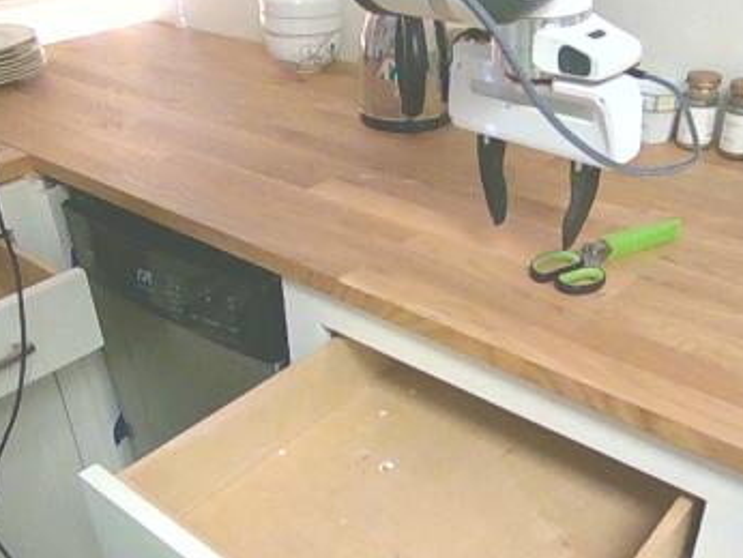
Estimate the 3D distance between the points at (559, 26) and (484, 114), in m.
0.13
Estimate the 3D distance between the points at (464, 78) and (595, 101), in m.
0.15
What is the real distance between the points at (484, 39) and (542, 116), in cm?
9.6
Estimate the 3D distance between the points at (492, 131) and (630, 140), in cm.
14.2
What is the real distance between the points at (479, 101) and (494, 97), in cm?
2.0
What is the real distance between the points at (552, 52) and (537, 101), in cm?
6.3
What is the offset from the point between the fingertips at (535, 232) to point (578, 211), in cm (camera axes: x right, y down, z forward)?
3.0, -1.4, -6.1
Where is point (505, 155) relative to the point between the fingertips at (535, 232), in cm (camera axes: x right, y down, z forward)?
-3.2, -7.5, -1.3
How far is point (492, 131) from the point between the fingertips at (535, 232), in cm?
11.1
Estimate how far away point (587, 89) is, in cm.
68.3
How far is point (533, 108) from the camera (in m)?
0.74
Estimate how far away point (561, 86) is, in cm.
69.8
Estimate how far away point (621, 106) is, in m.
0.68
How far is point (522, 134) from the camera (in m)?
0.76
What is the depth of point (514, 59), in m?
0.70
